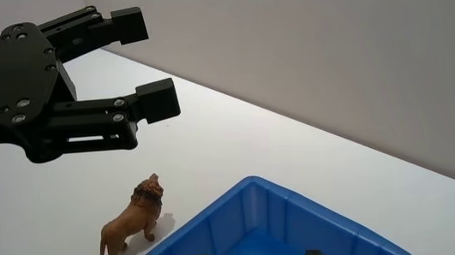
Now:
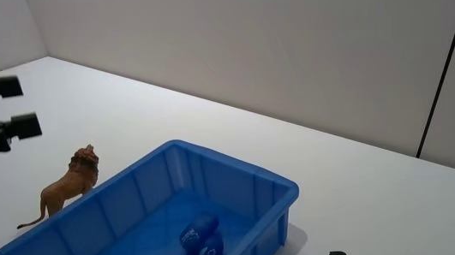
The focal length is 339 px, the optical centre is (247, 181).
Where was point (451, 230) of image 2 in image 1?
out of view
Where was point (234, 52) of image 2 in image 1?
[312, 63]
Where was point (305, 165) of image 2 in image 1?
[396, 207]
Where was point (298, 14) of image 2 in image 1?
[403, 26]
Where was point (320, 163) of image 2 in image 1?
[414, 205]
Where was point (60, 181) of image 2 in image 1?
[121, 217]
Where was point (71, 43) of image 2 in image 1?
hidden
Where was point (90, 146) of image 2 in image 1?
[155, 176]
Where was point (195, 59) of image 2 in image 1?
[264, 66]
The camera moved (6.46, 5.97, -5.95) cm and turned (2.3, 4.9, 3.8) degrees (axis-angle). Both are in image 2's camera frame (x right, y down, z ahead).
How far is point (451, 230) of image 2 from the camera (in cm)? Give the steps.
Match in image 1: out of view, so can't triangulate
Depth ≈ 37.0 cm
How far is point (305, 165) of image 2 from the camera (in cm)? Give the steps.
Match in image 1: (396, 207)
Lens distortion: small
With the camera's turn undone = (396, 207) rotated by (-2.3, -4.9, -3.8) degrees = (365, 211)
Parallax in x = 365 - 305 = 60 px
Pixels from centre = 365 - 247 = 118 px
Depth = (focal length × move right - pixels from centre × move ahead) / parallax = (339 × 6.46 - 118 × (-5.95)) / 60 = (2189.94 - (-702.1)) / 60 = 2892.04 / 60 = 48.2 cm
